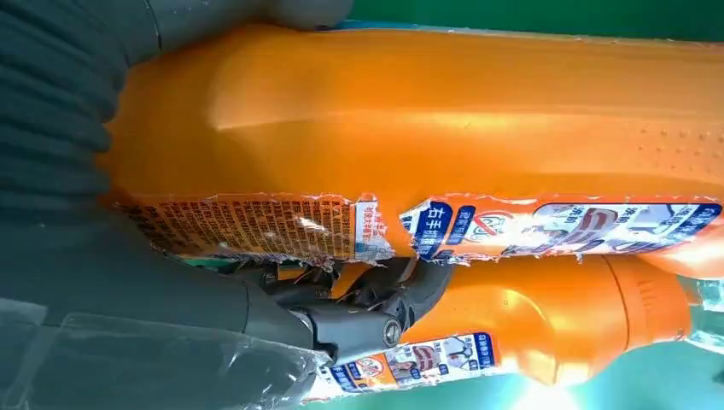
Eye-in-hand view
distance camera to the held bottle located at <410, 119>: 3.5 inches
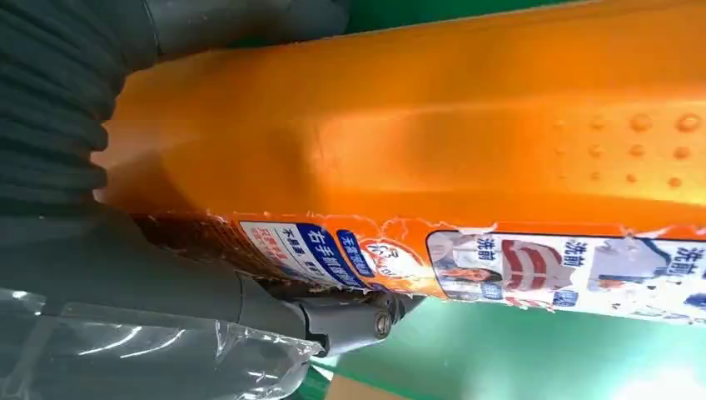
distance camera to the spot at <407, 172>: 2.9 inches
